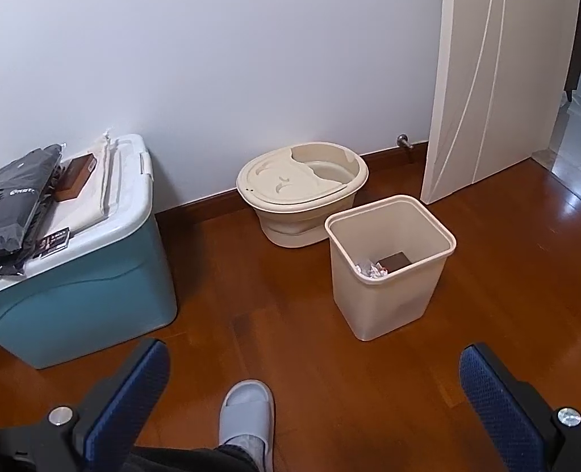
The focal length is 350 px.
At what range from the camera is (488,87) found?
3.089 ft

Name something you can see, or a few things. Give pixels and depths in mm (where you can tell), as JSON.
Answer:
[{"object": "wooden floor", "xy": [511, 312], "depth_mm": 808}, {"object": "cream lidded tub", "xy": [301, 187], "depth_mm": 952}, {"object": "storage box", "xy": [86, 278], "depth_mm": 644}, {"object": "beige waste bin", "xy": [389, 267]}]

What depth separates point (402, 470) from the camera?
56.7 cm

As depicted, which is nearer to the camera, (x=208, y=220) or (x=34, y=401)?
(x=34, y=401)

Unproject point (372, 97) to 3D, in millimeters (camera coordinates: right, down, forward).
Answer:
(279, -481, 1128)

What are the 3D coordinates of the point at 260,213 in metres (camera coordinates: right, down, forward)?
(-0.082, -0.063, 0.973)

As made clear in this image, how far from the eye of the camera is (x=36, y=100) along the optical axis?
721mm

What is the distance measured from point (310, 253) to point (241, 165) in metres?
0.371

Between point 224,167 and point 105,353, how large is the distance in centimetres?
67.9

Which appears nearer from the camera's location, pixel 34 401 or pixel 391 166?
pixel 34 401

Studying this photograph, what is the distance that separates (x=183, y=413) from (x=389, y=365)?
0.491 meters

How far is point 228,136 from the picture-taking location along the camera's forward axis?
3.429ft

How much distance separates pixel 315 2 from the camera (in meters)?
0.845

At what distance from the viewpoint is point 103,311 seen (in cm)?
73.4

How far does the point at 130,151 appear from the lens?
827mm

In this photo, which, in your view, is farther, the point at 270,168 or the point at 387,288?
the point at 270,168

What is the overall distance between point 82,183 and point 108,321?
0.340m

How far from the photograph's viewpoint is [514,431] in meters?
0.067
